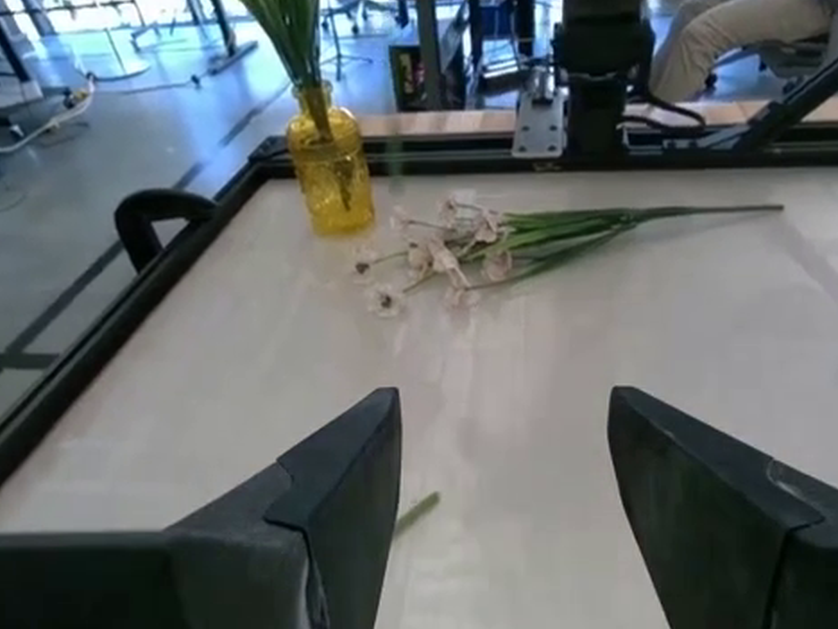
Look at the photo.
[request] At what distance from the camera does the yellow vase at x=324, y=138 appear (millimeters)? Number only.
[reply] 492
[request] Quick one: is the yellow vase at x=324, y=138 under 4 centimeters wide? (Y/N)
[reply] N.
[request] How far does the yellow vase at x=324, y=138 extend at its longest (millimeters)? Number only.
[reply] 122
